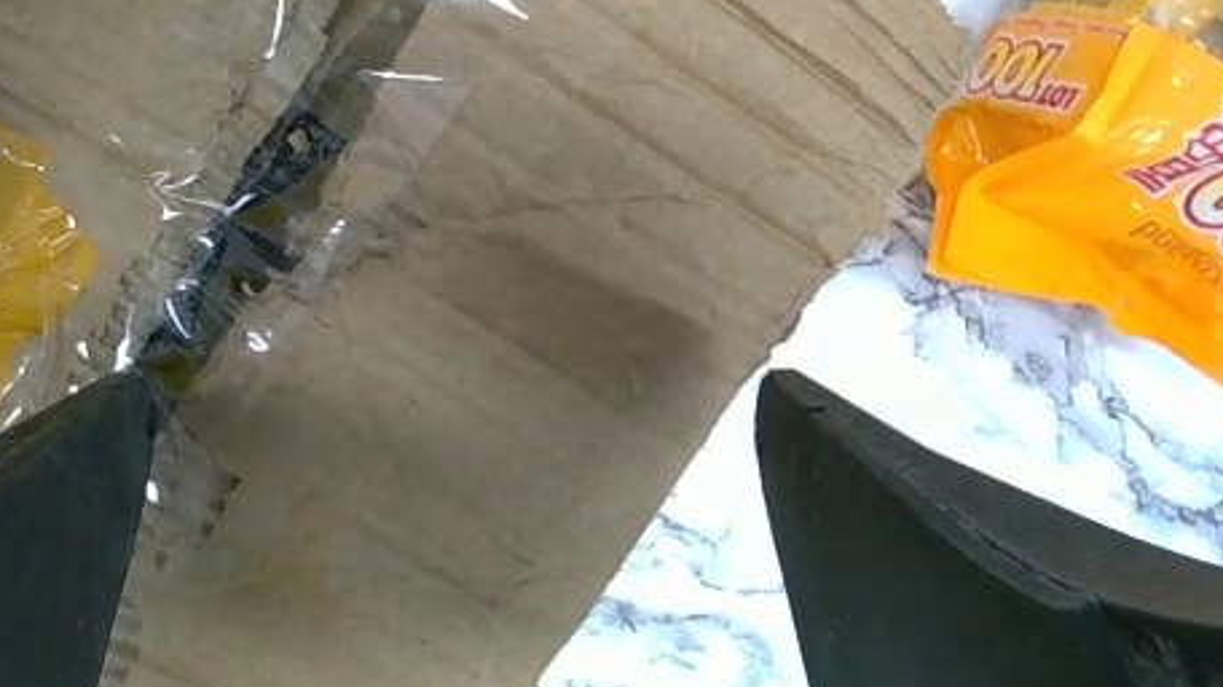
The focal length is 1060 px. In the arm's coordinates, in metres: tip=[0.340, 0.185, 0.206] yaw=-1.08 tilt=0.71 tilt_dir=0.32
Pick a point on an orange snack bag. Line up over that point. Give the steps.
Orange snack bag: at (1157, 116)
Spot straight below the gripper: (442, 372)
Gap right in the image ≈ 0.205 m
Gap up in the image ≈ 0.030 m
Image right, in the arm's axes = (cos(yaw), sin(yaw)) = (cos(-1.08), sin(-1.08)) = (0.471, -0.882)
Image up, in the arm's axes = (-sin(yaw), cos(yaw)) = (0.882, 0.471)
Move = gap right · image right + gap up · image up = 0.205 · (0.471, -0.882) + 0.030 · (0.882, 0.471) = (0.123, -0.167) m
Target = tip + move = (0.340, 0.185) + (0.123, -0.167) = (0.463, 0.018) m
Distance to move = √(0.123² + (-0.167)²) = 0.207 m
Lined up to begin with (within 0.02 m)? 0.207 ≥ 0.02, so no
